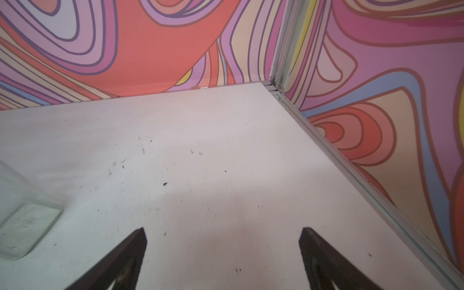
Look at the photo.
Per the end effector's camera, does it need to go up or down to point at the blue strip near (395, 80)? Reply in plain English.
Should be up.

